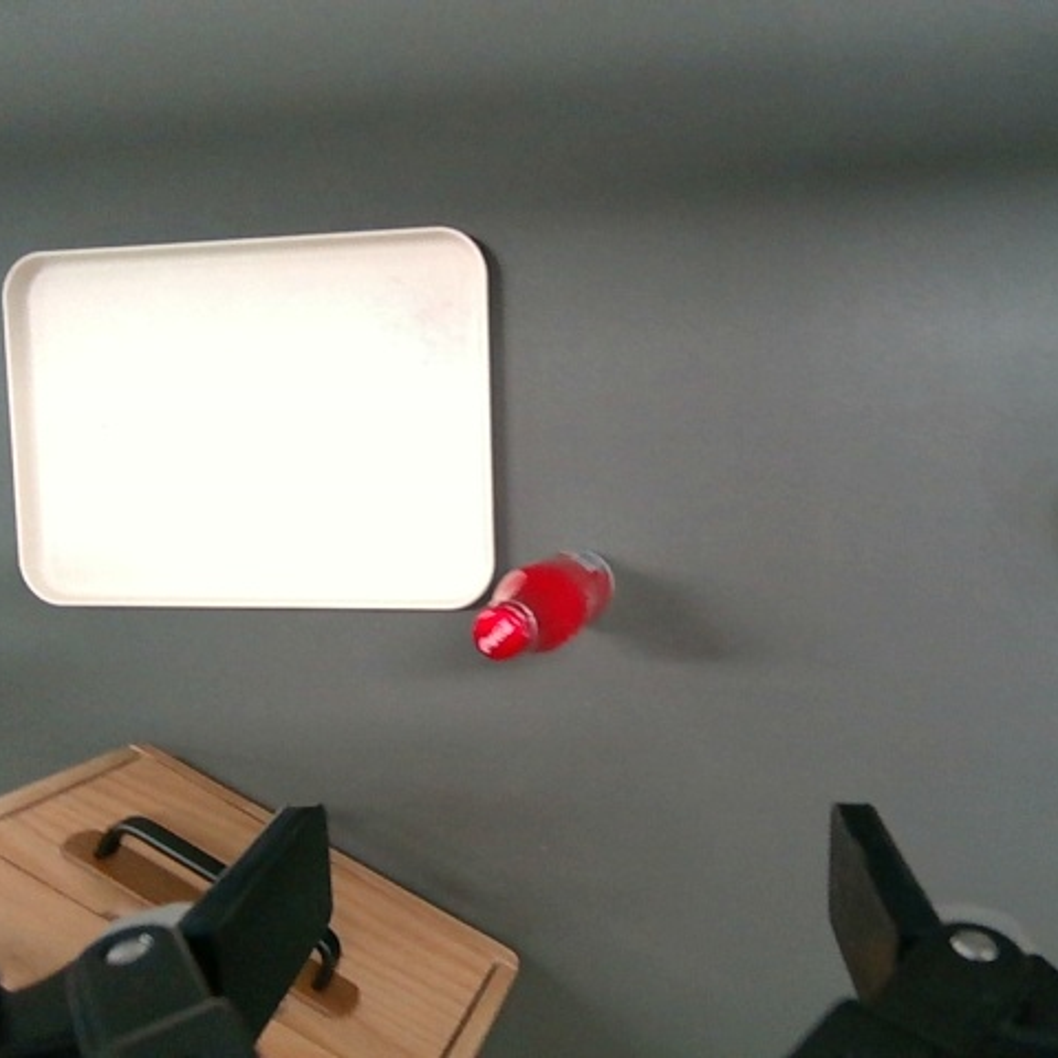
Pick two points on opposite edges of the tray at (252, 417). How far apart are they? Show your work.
True size ≈ 26.7 cm
Edges: (243, 242), (257, 605)
Size in the image = √((257 - 243)² + (605 - 242)²) = 363 px
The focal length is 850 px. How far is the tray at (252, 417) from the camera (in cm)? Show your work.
Distance = focal length · true size / size in the image = 850 · 26.7 / 363 = 62.5 cm
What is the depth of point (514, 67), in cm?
58.7
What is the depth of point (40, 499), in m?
0.646
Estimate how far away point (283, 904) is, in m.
0.121
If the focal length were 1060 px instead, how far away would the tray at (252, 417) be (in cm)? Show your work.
Distance = focal length · true size / size in the image = 1060 · 26.7 / 363 = 78.0 cm
